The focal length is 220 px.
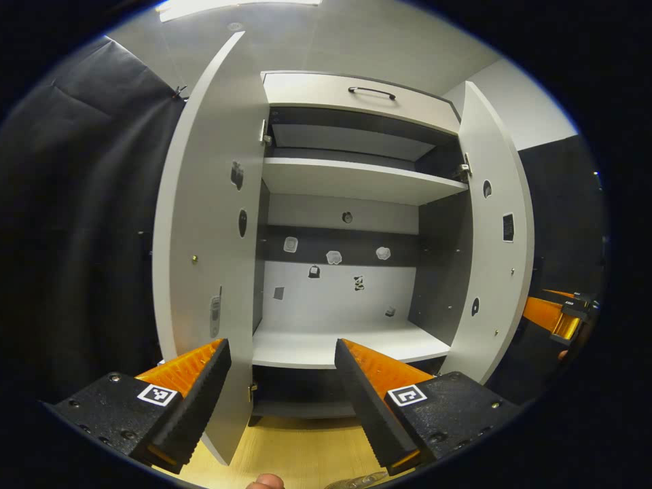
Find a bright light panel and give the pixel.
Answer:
(231, 7)

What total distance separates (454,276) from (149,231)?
0.862 meters

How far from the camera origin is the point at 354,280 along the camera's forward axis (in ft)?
2.126

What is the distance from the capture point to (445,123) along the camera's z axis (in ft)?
1.356

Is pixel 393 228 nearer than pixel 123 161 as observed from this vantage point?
No

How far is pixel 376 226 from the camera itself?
65.4 centimetres

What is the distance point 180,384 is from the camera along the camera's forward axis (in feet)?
0.217

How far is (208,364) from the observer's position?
0.303 ft

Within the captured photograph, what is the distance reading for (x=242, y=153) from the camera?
0.756 feet

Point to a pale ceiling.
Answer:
(367, 41)

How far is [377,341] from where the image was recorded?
1.650ft

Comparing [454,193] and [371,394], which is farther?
[454,193]

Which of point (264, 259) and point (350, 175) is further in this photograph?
point (264, 259)

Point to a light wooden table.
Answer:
(292, 448)

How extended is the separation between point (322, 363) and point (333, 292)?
288 millimetres

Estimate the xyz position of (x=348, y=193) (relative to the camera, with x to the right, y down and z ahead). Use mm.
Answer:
(66, -162, 595)

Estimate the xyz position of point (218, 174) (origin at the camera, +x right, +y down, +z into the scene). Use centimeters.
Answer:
(-9.3, -7.3, 16.7)

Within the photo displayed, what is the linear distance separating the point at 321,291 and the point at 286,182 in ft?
1.205

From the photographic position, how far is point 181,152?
0.103m

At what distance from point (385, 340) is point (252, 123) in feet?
1.991
